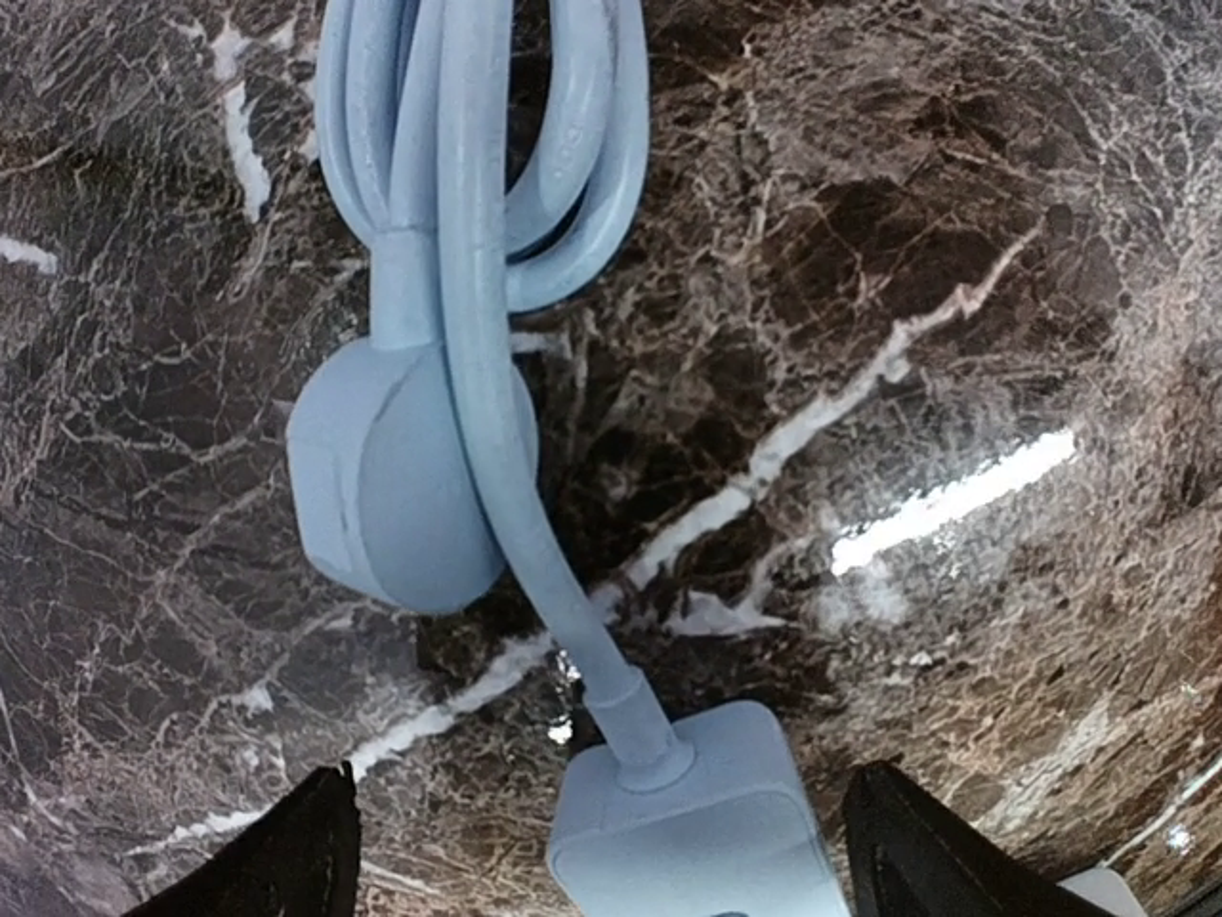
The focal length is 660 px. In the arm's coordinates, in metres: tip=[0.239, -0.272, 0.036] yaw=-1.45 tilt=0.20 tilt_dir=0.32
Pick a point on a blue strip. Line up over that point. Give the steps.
Blue strip: pixel (695, 822)
Going straight down, the gripper lands at: (610, 808)
Offset right in the picture ~ 0.013 m
Offset up in the picture ~ -0.001 m
Picture right, in the arm's axes = (cos(yaw), sin(yaw)) = (cos(-1.45), sin(-1.45)) = (0.121, -0.993)
Picture up, in the arm's axes = (-sin(yaw), cos(yaw)) = (0.993, 0.121)
Move = offset right * picture right + offset up * picture up = 0.013 * (0.121, -0.993) + (-0.001) * (0.993, 0.121) = (0.001, -0.013) m
Target = tip + move = (0.239, -0.272) + (0.001, -0.013) = (0.240, -0.285) m
Distance to move = sqrt(0.001**2 + (-0.013)**2) = 0.013 m
Lined up before moving (within 0.02 m)? 0.013 < 0.02, so yes
